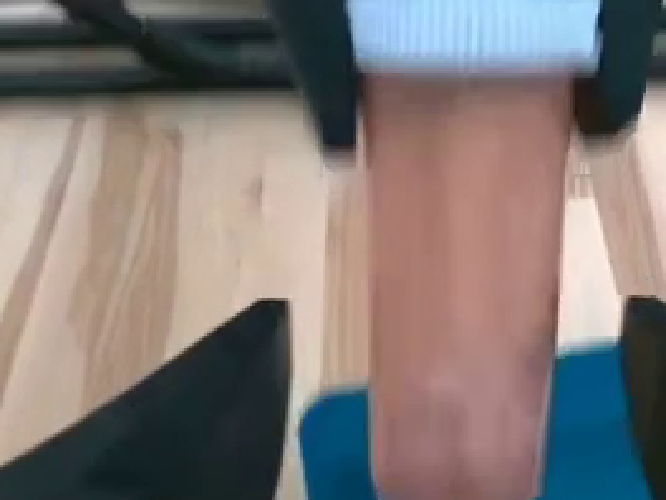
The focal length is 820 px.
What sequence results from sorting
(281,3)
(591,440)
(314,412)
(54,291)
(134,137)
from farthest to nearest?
(134,137) → (54,291) → (591,440) → (314,412) → (281,3)

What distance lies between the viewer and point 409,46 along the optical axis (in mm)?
80

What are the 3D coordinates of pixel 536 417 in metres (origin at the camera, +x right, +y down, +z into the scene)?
(0.024, 0.019, 0.095)

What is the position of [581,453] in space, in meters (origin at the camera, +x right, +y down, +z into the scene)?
(0.131, 0.107, 0.431)

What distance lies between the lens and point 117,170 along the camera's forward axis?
1.914ft

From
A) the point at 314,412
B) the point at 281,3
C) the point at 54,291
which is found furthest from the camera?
the point at 54,291

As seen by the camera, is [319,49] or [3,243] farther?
[3,243]

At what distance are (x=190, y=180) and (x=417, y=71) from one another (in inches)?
19.93

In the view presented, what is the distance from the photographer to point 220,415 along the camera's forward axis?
0.075 m

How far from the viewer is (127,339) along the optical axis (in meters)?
0.498

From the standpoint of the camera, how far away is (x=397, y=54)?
8.1cm

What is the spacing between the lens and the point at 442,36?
78 millimetres

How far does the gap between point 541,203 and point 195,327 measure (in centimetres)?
43.1

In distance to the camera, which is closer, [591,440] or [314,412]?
[314,412]

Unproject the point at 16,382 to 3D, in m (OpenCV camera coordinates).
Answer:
(-0.182, 0.076, 0.485)

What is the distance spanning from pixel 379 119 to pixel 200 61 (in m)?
0.546

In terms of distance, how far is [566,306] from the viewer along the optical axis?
1.606 ft

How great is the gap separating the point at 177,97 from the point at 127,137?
2.04 inches

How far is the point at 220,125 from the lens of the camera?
1.987ft

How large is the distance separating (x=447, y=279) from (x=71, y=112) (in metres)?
0.585

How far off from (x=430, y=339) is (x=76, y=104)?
0.589 m

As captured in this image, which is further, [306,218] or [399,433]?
[306,218]

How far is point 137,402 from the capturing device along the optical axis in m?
0.075
